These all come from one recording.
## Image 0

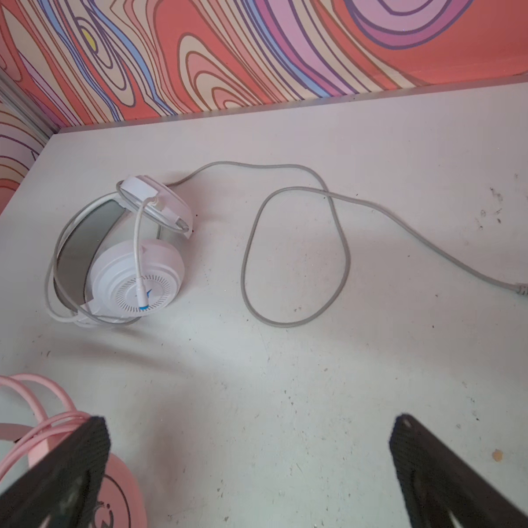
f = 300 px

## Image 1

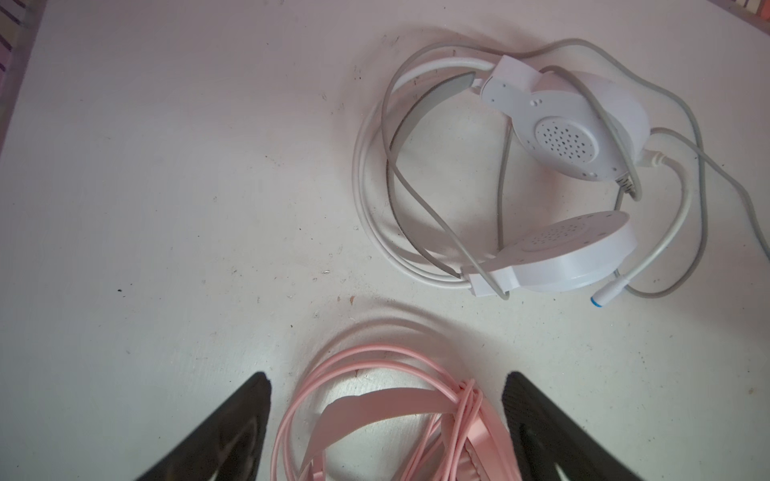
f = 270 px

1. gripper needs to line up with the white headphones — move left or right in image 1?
Right.
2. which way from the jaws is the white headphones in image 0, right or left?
Left.
